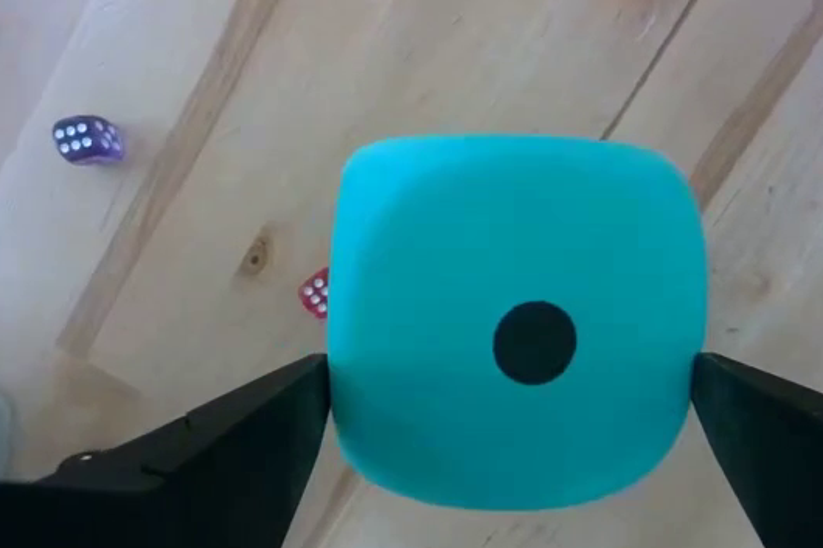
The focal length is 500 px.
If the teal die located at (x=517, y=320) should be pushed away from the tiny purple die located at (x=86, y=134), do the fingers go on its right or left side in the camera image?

Left.

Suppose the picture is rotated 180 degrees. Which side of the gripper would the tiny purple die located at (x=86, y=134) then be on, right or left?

Right.

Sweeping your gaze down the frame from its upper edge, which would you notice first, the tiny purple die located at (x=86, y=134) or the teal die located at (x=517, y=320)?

The tiny purple die.

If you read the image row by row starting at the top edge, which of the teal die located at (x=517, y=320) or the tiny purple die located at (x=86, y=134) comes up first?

The tiny purple die.

